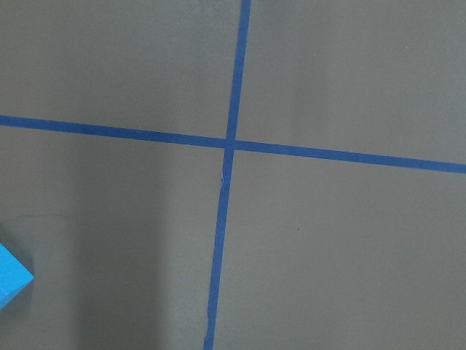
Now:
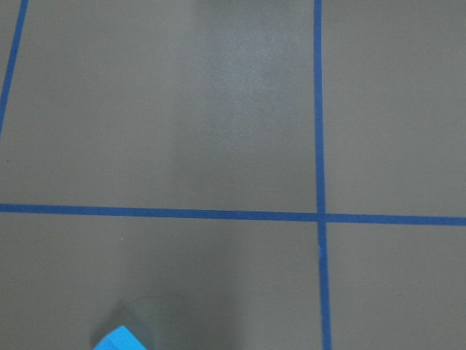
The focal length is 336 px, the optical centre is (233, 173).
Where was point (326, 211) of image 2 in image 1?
[236, 138]
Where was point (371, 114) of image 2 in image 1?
[303, 29]
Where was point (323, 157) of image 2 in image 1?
[241, 75]
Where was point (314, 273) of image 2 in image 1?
[214, 203]
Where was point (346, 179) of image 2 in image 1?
[263, 103]
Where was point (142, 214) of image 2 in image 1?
[21, 123]
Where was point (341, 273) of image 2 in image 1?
[242, 204]
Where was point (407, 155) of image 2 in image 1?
[334, 83]
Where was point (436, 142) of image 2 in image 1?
[368, 71]
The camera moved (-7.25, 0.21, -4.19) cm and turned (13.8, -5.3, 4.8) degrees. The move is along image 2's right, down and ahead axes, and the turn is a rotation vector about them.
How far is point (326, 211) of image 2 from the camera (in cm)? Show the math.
Same point in image 1: (236, 138)
Lens distortion: small
With the camera's turn undone = (236, 138) rotated by (-13.8, 5.3, -4.8) degrees = (268, 218)
Shift in x = 268 - 326 = -58 px
Pixels from centre = 268 - 233 = 35 px
Depth = (focal length * move right - pixels from centre * move ahead) / shift = (336 * (-7.25) - 35 * (-4.19)) / (-58) = (-2436 - (-146.65)) / (-58) = -2289.35 / (-58) = 39.5 cm
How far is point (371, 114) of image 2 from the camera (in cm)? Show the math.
Same point in image 1: (303, 29)
Lens distortion: small
With the camera's turn undone = (303, 29) rotated by (-13.8, 5.3, -4.8) degrees = (321, 109)
Shift in x = 321 - 371 = -50 px
Pixels from centre = 321 - 233 = 88 px
Depth = (focal length * move right - pixels from centre * move ahead) / shift = (336 * (-7.25) - 88 * (-4.19)) / (-50) = (-2436 - (-368.72)) / (-50) = -2067.28 / (-50) = 41.3 cm
